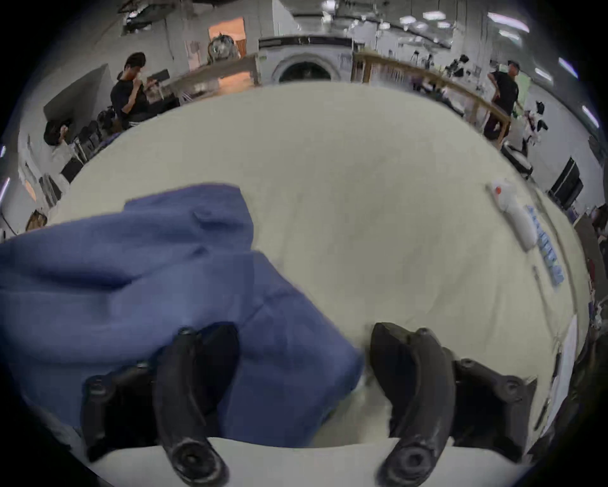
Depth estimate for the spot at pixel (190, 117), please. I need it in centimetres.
37.1 cm

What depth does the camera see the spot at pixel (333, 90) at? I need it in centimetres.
40.8 cm

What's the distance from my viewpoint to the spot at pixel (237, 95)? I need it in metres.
0.441 m

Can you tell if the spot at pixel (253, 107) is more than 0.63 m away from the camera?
no

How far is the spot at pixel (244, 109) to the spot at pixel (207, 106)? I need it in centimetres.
22.0 cm

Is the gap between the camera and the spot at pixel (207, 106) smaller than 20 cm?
no

